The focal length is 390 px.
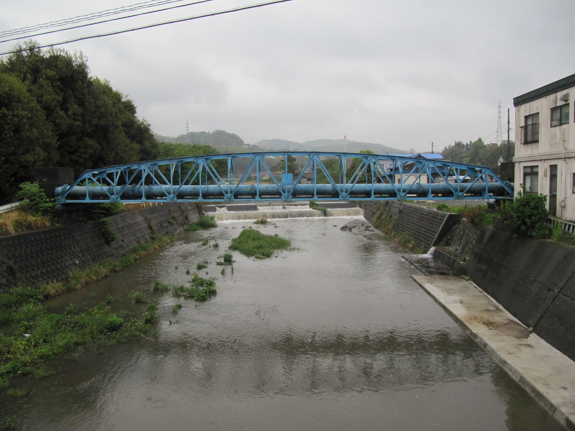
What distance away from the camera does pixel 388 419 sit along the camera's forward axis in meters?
8.68

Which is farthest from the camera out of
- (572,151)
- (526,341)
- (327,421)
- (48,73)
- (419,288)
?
(48,73)

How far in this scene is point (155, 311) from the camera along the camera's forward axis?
14.5m

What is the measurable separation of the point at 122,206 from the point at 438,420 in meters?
23.4

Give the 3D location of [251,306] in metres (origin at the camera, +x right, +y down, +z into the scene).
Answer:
(-1.38, 3.55, 15.32)

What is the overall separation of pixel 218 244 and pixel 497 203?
17600 mm

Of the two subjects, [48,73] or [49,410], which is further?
[48,73]

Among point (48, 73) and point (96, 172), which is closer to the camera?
point (96, 172)

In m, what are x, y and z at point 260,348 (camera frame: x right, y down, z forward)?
(-0.81, 4.00, 11.91)

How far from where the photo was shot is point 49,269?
16478mm

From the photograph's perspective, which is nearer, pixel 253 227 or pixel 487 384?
pixel 487 384

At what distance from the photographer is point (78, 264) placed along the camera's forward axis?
1848 centimetres

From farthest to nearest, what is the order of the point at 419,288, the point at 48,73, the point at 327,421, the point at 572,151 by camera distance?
the point at 48,73 → the point at 419,288 → the point at 572,151 → the point at 327,421

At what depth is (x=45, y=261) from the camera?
16382mm

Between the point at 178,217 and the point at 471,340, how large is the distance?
29.1 meters

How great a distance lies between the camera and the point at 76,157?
92.1 ft

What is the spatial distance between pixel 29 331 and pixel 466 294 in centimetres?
1584

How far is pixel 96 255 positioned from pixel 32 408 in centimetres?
1207

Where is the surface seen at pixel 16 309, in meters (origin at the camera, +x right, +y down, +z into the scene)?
(-9.26, 3.20, 13.47)

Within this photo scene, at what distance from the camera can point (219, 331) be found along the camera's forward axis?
13.0 m

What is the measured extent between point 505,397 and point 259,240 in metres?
19.7

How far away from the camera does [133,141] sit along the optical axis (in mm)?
40443

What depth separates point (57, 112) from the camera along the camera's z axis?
26.3m
